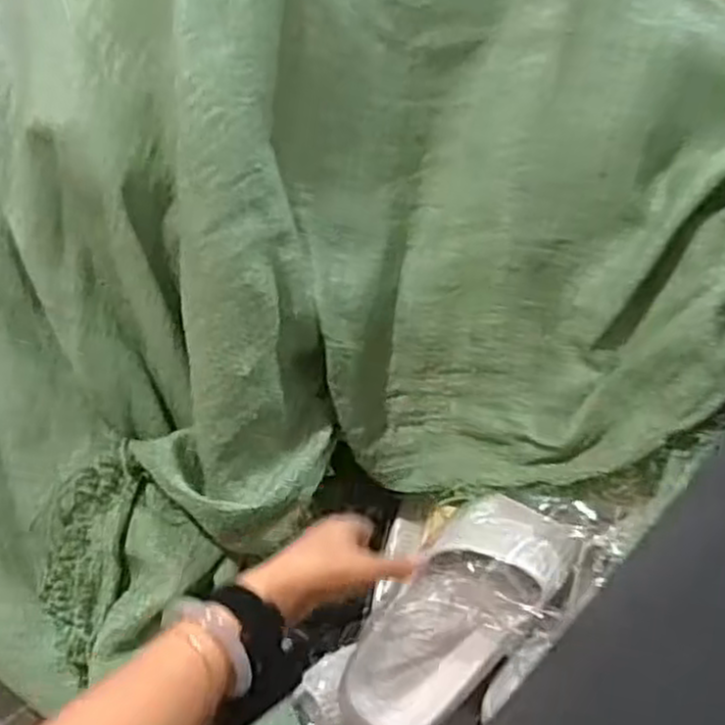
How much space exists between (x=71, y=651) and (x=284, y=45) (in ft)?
1.58

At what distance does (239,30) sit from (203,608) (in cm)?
37.4

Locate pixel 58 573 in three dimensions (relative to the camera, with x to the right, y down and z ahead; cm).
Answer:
(-24.2, 16.9, 60.7)

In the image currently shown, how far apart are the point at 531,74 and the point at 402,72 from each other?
0.348 ft

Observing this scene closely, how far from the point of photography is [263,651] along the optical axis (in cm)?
44.4

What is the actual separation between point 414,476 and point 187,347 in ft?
0.88

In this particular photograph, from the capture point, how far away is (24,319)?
2.083 ft

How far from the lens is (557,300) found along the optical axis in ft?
2.30

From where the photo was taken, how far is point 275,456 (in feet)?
2.14

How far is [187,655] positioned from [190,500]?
0.718ft

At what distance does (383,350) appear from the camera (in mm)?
712

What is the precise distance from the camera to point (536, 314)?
2.296ft

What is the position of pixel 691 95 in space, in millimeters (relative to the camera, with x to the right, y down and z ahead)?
(270, -214, 675)

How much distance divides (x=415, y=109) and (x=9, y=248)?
342mm

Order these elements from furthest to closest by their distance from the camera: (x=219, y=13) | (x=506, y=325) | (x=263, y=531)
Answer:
(x=506, y=325), (x=263, y=531), (x=219, y=13)

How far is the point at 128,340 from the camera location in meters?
0.65

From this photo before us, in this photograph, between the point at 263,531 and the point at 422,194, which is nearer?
the point at 263,531

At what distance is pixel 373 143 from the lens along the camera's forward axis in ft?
2.19

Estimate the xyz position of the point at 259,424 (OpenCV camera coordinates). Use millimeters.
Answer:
(-83, 52, 628)

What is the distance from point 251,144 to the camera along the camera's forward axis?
1.917 ft

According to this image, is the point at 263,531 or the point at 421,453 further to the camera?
the point at 421,453

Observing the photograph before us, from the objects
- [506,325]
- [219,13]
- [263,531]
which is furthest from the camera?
[506,325]
